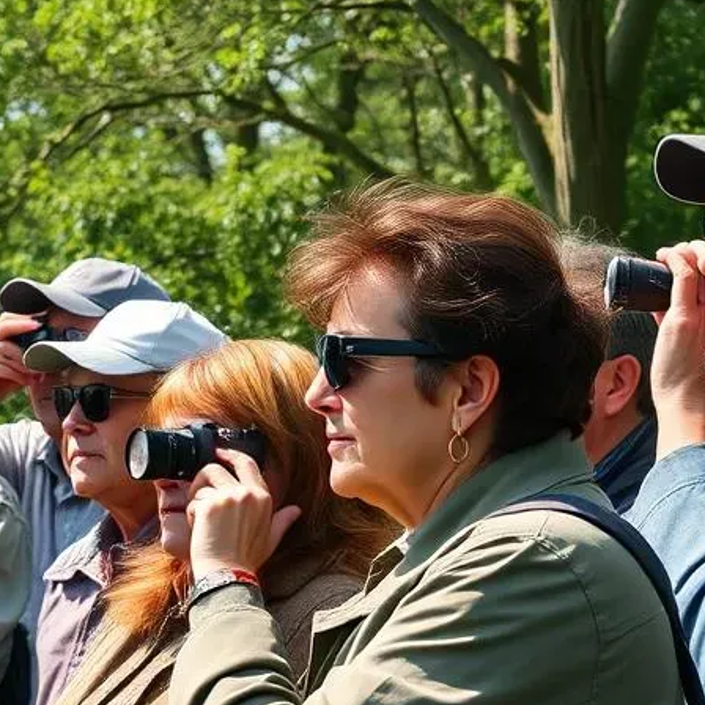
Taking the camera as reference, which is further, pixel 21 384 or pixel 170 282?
pixel 170 282

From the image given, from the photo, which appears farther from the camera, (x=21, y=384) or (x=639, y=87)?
(x=639, y=87)

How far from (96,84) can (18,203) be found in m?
1.55

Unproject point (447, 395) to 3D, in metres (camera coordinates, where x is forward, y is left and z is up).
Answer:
(2.70, -0.12, -0.05)

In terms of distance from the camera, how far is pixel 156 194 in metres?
16.8

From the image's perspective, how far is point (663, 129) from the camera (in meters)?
16.7

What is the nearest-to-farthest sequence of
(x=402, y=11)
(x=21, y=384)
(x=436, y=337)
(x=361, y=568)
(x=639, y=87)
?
1. (x=436, y=337)
2. (x=361, y=568)
3. (x=21, y=384)
4. (x=639, y=87)
5. (x=402, y=11)

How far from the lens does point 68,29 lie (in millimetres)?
16786

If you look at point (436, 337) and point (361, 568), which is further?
point (361, 568)

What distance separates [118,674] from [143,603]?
0.41ft

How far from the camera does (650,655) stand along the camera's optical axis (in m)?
2.46

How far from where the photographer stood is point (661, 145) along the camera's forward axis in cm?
293

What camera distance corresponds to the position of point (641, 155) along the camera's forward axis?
16781 mm

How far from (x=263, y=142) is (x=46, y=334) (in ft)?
60.4

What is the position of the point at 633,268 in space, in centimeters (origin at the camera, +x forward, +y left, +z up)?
(302, -39, 12)

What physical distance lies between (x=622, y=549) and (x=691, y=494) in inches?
10.2

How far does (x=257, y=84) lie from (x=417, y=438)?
49.7 feet

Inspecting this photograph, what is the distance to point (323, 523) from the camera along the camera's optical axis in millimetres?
3538

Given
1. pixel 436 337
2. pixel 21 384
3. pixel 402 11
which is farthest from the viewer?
pixel 402 11

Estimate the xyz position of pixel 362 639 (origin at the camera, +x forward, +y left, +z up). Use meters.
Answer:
(2.64, -0.01, -0.36)

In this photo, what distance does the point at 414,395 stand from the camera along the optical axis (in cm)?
270

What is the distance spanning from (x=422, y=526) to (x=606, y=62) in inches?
452

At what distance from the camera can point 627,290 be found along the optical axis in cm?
302
